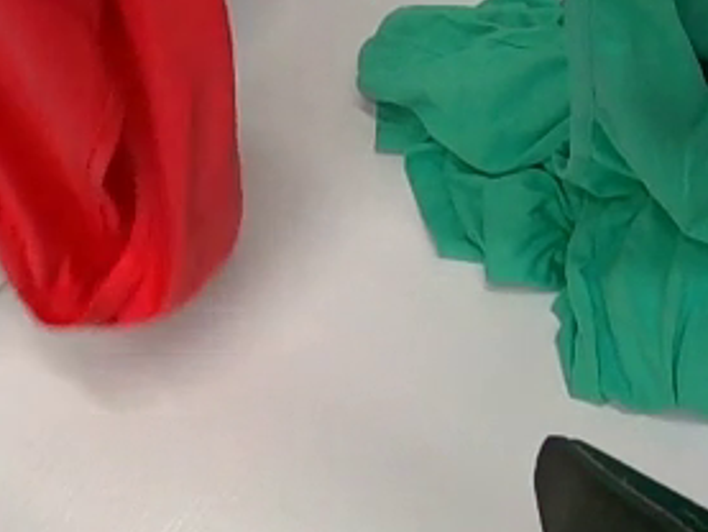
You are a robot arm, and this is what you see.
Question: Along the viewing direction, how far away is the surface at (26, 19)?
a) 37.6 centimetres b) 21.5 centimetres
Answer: a) 37.6 centimetres

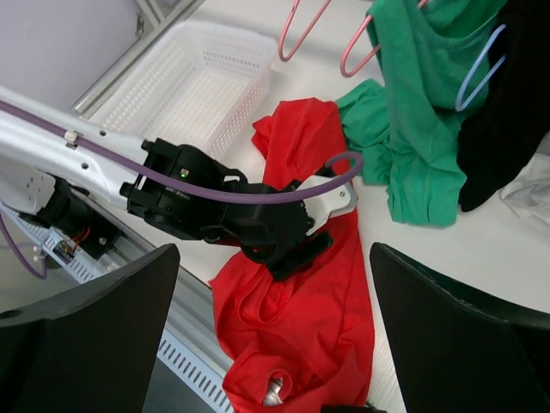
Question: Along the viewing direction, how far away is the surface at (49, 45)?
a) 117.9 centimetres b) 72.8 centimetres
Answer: b) 72.8 centimetres

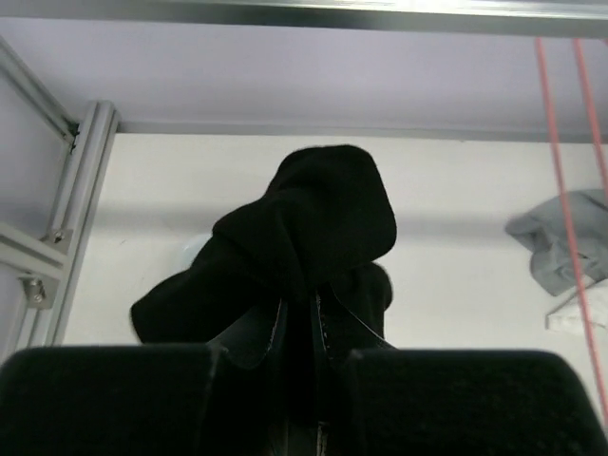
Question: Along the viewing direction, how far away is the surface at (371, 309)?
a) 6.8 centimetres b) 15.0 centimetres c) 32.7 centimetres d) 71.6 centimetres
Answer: b) 15.0 centimetres

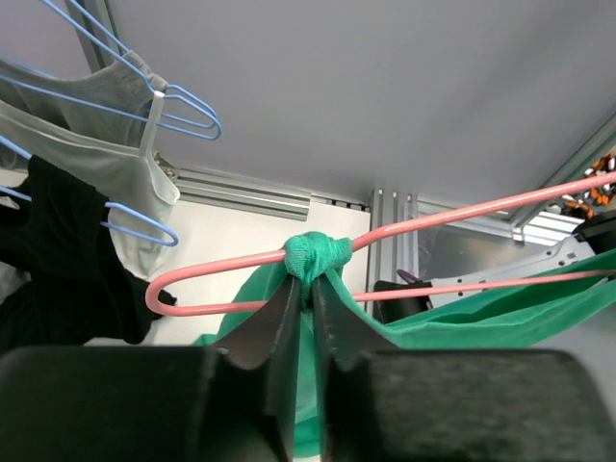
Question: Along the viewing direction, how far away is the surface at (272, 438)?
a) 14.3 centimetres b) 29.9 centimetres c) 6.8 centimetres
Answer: c) 6.8 centimetres

